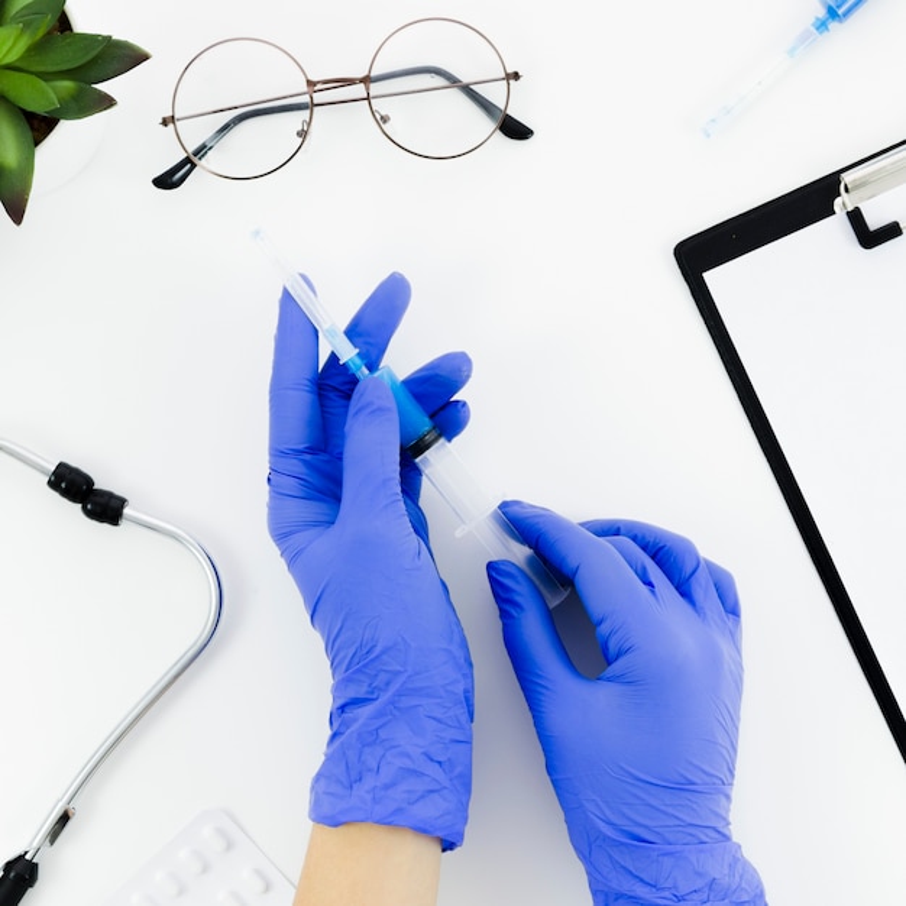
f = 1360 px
**is the eyeglasses closer than 30 centimeters to the camera
Answer yes or no.**
no

**i need the depth for the syringe located at [423, 440]
(in centimetres)**
49.4

**need distance the blister pack of pills located at [207, 870] to the eyeglasses located at [281, 100]
(in centimetres)**
29.5

**If I drew a straight line from the point at [847, 258] to the blue latex glove located at [372, 578], how long would it be in centimetres?**
21.4

**Tell me how far into the scene the point at [458, 99] sits, measured from the camera. (in centimetres)**
53.3

**In this picture, how far from the camera is the point at [847, 258] in centimetres?**
51.2

**The point at [64, 728] is how far from the syringe located at [423, 440] in centimetres?**
17.7

**Under 40 centimeters from the camera, the blister pack of pills? Answer yes or no.**
no

